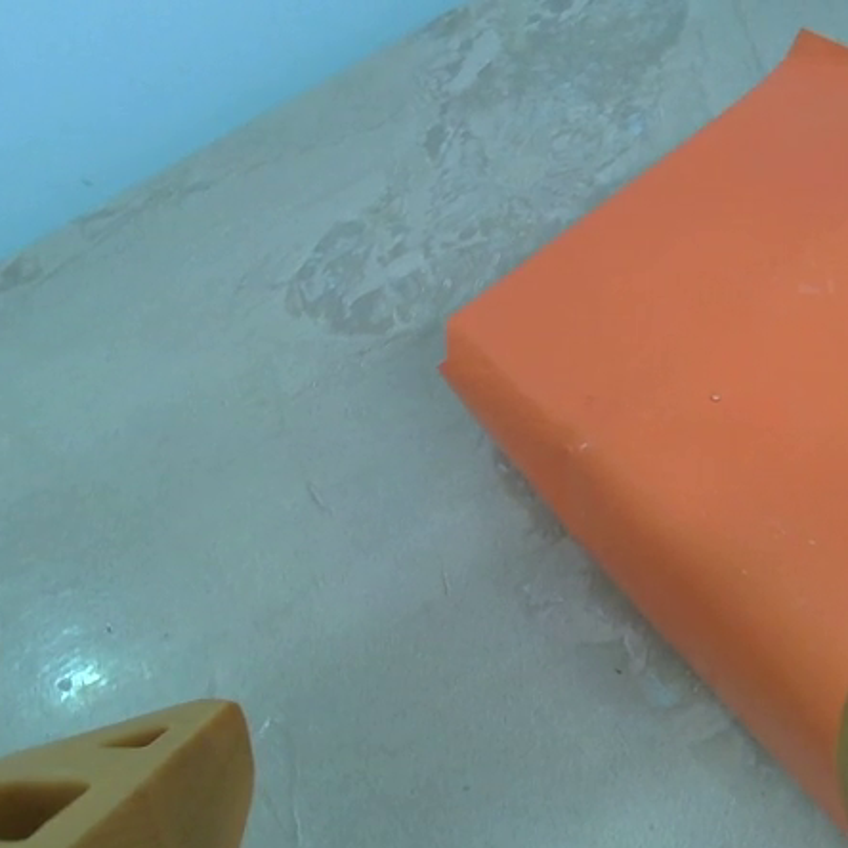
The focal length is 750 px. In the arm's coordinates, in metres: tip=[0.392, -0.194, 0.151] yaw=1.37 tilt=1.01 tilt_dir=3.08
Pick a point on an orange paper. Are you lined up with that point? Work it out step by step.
Orange paper: pixel (820, 382)
Spot straight below the gripper: (634, 820)
Gap right in the picture: about 0.056 m
Gap up in the picture: about 0.087 m
Picture right, in the arm's axes = (cos(yaw), sin(yaw)) = (cos(1.37), sin(1.37)) = (0.199, 0.980)
Picture up, in the arm's axes = (-sin(yaw), cos(yaw)) = (-0.980, 0.199)
Move = gap right * picture right + gap up * picture up = 0.056 * (0.199, 0.980) + 0.087 * (-0.980, 0.199) = (-0.074, 0.072) m
New position = tip + move = (0.392, -0.194) + (-0.074, 0.072) = (0.318, -0.122) m
Length of the move = sqrt((-0.074)^2 + 0.072^2) = 0.103 m
Lined up (within 0.02 m)? 0.103 >= 0.02, so no
